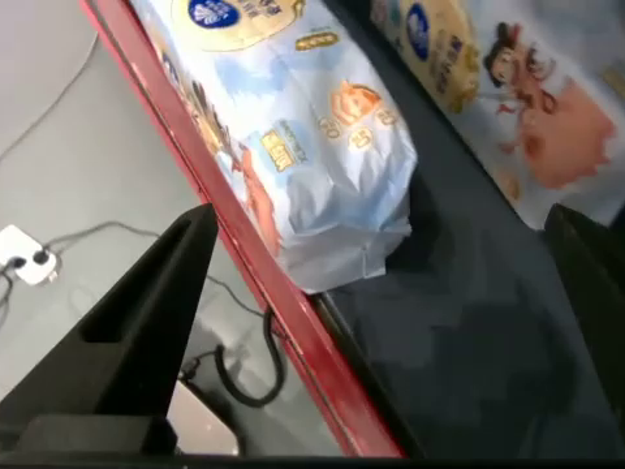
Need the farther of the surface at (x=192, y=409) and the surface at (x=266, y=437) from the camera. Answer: the surface at (x=266, y=437)
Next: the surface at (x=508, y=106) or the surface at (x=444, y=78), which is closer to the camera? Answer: the surface at (x=508, y=106)
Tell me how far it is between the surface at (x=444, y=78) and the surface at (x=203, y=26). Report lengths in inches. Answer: 5.6 in
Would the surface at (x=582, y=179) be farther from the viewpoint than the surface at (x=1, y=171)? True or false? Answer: false
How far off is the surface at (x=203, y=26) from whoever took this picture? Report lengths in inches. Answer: 7.0 in
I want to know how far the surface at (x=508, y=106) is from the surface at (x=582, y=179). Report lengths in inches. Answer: 2.1 in
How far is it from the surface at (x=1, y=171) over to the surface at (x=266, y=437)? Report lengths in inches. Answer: 42.6 in
